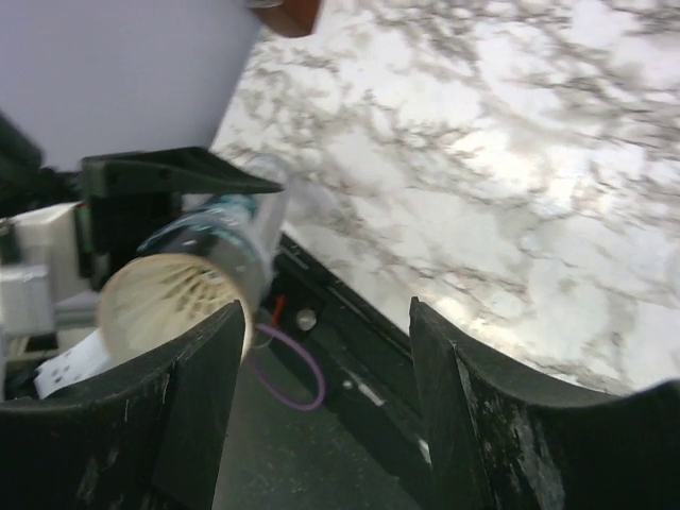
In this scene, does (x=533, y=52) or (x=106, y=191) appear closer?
(x=106, y=191)

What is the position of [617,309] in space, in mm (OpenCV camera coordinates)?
(242, 46, 363)

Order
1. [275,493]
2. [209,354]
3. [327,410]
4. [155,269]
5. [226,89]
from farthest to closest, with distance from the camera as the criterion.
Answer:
[226,89], [275,493], [327,410], [155,269], [209,354]

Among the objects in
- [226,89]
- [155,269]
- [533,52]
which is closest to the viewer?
[155,269]

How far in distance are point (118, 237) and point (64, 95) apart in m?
0.411

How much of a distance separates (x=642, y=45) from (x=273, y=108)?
450 millimetres

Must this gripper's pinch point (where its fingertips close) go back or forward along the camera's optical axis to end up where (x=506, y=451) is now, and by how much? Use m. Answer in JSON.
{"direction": "back", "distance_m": 0.088}

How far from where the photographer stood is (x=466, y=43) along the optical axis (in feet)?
1.488

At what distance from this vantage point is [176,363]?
0.091 metres

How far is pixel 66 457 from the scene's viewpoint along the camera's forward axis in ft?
0.178

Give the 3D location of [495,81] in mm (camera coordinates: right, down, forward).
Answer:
(160, -184, 434)

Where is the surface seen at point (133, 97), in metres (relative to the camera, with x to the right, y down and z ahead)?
(-0.311, -0.237, 0.613)

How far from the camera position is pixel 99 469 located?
0.199 feet

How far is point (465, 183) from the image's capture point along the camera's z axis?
1.467 feet

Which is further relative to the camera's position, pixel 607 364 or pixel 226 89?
pixel 226 89

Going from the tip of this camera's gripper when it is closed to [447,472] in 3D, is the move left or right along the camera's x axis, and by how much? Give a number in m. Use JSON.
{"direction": "right", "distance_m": 0.030}

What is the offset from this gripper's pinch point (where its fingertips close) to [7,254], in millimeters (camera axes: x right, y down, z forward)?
(-163, -21, 59)

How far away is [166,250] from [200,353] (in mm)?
88

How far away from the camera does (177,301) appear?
191 millimetres

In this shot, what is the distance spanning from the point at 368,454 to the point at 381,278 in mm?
210

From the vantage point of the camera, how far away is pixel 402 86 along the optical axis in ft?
1.631

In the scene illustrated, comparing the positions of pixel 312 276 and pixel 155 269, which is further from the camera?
pixel 312 276

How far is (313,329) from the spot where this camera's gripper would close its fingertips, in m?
0.414

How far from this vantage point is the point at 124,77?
59.1cm

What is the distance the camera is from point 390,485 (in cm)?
47.8

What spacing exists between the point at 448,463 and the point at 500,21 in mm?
471

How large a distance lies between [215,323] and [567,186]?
1.235ft
